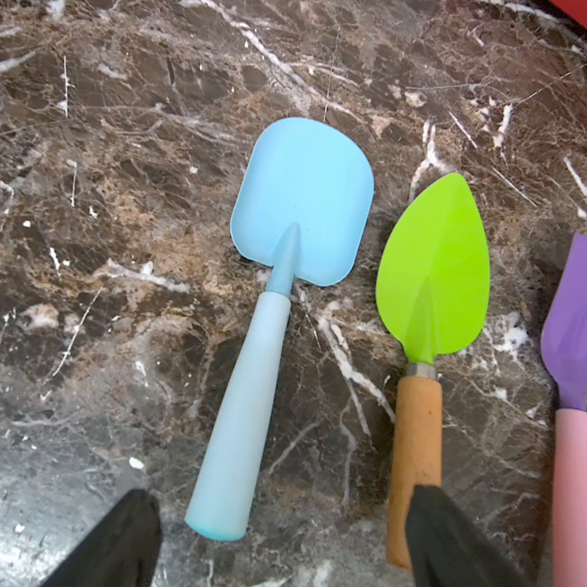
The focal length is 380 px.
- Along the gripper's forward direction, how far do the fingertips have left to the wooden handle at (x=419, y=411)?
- Projected onto the approach axis, the distance from the fingertips to the wooden handle at (x=419, y=411) comes to 8.3 cm.
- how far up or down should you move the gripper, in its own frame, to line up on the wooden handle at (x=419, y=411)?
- The gripper's vertical error to the wooden handle at (x=419, y=411), expressed in its own frame, is 4.7 cm down.
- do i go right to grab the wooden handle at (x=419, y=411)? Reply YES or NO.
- YES
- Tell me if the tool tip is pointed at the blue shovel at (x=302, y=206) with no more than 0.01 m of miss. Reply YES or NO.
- NO
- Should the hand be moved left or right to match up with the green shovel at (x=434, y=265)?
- With respect to the fingers, the green shovel at (x=434, y=265) is located on the right.
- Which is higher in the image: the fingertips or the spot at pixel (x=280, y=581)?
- The fingertips are higher in the image.
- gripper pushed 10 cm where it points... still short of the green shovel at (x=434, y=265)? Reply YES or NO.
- YES
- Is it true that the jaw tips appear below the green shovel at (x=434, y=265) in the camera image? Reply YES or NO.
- YES.
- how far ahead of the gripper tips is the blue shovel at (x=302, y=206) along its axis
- The blue shovel at (x=302, y=206) lies ahead of the gripper tips, along the gripper axis, by 14.5 cm.
